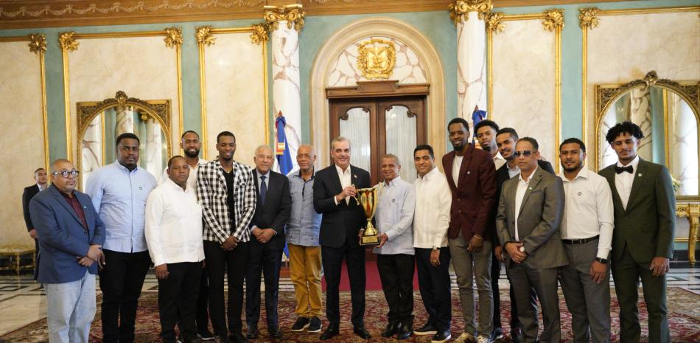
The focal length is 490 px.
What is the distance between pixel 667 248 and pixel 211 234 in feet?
10.6

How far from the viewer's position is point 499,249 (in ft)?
12.1

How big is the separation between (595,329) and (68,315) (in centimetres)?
355

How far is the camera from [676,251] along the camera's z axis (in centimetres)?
739

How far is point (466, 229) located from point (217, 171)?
200 cm

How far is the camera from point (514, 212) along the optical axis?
3.47 meters

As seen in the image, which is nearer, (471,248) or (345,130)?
(471,248)

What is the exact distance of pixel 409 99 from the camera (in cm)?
797

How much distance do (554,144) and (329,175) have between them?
4.76 m

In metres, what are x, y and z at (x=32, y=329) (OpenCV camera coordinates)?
(-2.95, 1.46, 4.53)

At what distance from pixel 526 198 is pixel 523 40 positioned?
4889 mm

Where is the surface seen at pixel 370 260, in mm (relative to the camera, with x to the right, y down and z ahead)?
(328, 1445, 7914)

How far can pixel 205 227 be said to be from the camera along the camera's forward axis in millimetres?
3881

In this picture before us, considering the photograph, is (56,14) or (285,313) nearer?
(285,313)

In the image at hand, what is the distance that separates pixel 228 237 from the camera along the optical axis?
381 centimetres

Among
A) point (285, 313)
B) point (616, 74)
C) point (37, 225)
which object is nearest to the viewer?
point (37, 225)

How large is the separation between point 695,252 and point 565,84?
10.5 ft

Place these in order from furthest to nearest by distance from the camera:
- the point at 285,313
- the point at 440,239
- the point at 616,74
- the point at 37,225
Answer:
1. the point at 616,74
2. the point at 285,313
3. the point at 440,239
4. the point at 37,225

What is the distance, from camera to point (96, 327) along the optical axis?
4484 millimetres

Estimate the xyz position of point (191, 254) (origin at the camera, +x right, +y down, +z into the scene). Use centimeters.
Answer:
(-121, 63, 371)

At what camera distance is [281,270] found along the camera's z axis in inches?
281

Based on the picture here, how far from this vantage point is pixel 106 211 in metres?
3.74

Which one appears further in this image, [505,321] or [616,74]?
[616,74]
